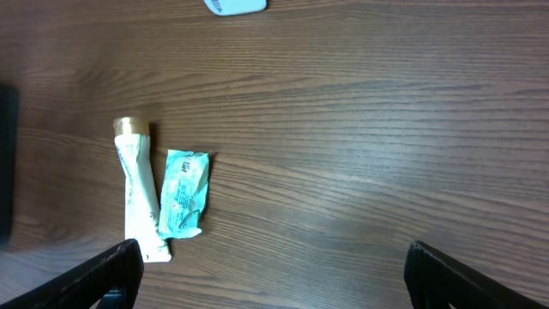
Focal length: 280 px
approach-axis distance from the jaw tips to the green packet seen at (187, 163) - 10.1 inches
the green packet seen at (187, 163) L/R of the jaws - left
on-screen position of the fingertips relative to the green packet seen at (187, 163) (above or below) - below
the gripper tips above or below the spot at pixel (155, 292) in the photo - above
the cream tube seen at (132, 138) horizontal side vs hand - left
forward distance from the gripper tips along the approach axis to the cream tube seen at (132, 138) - 11.4 inches
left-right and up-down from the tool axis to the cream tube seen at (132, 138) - left: 7.8 inches; down: 2.8 inches
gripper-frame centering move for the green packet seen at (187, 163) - left: 4.5 inches; down: 3.7 inches
